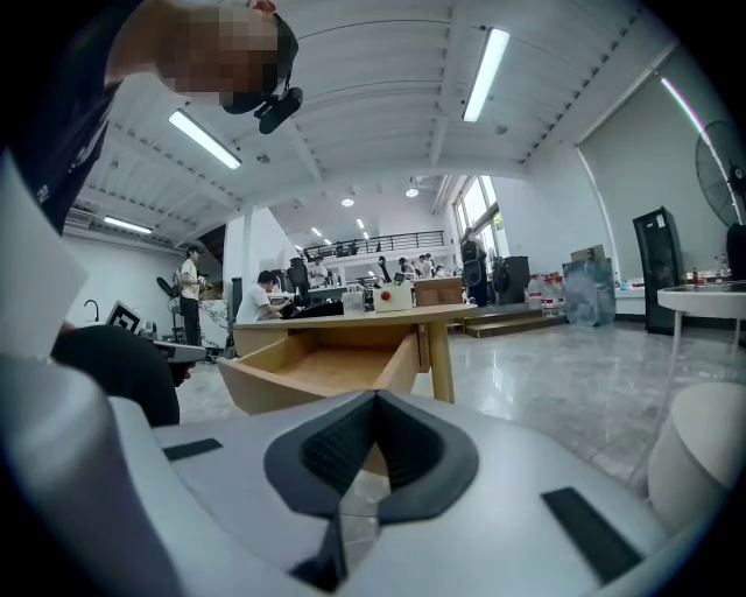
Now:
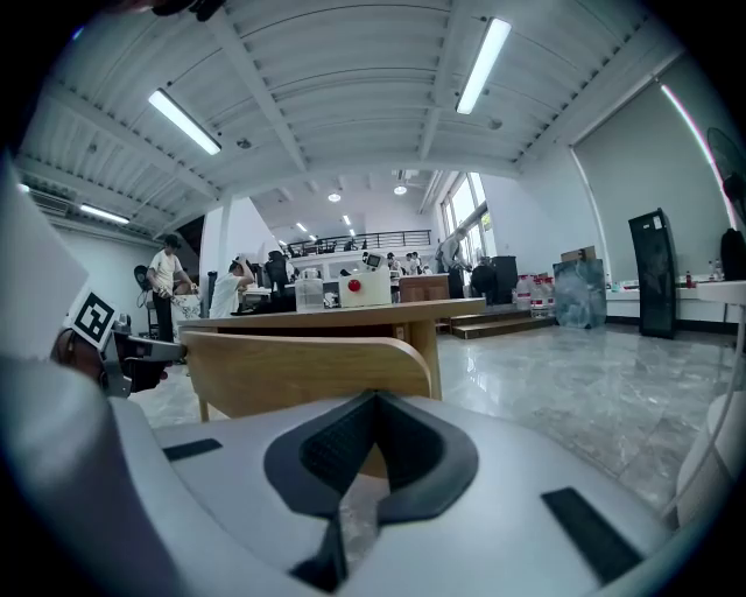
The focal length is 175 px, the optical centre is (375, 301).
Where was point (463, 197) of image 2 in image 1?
[474, 197]
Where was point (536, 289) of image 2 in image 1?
[547, 289]
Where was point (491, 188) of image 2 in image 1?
[501, 189]
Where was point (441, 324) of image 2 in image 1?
[454, 324]
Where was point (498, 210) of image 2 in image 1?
[509, 211]
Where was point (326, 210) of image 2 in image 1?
[340, 214]
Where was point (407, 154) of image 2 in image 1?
[418, 161]
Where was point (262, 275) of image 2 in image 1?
[285, 281]
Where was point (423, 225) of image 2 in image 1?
[436, 226]
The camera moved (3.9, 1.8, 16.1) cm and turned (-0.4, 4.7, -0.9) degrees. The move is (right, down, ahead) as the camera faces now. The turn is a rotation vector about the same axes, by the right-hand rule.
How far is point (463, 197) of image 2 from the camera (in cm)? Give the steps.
Match in image 1: (474, 197)
Lens distortion: too large to triangulate
Estimated depth ≈ 537.8 cm
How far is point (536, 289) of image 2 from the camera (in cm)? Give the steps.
Match in image 1: (547, 289)
Lens distortion: too large to triangulate
Estimated depth ≈ 193.9 cm
